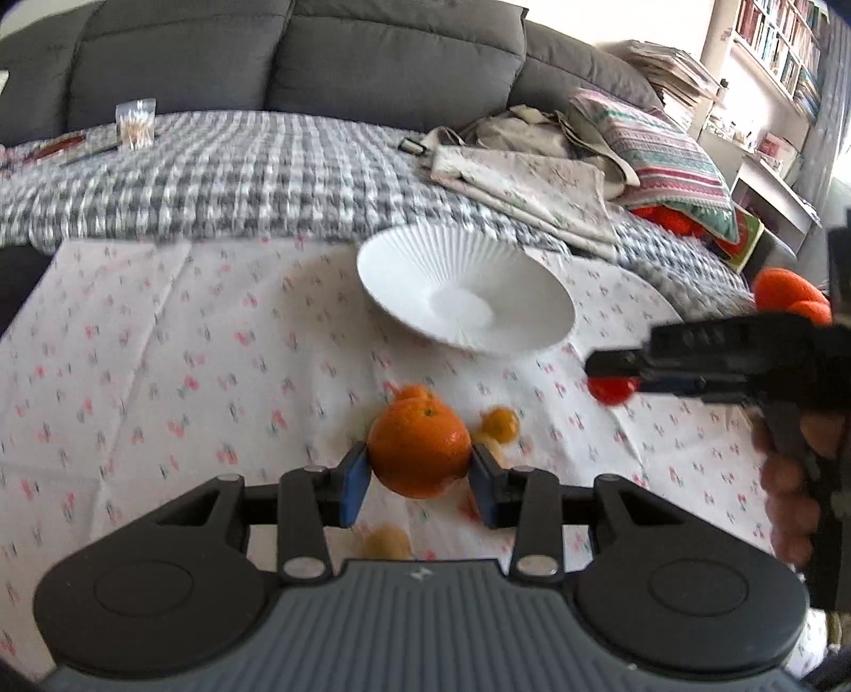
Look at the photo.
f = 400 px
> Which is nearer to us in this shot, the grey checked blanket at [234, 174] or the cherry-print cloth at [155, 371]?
the cherry-print cloth
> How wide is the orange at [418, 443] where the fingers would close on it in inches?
1.4 inches
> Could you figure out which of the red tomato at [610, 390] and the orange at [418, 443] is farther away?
the red tomato
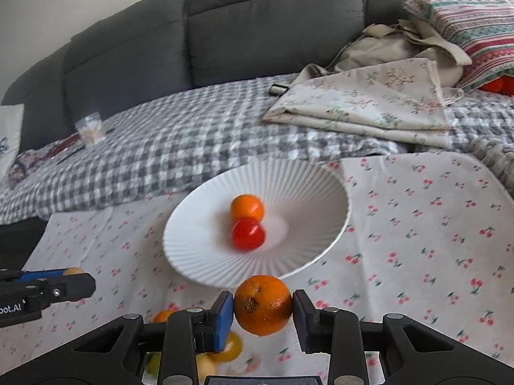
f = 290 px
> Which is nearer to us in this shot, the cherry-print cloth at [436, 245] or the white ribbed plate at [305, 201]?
the cherry-print cloth
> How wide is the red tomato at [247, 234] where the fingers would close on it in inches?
1.5 inches
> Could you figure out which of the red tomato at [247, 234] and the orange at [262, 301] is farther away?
the red tomato
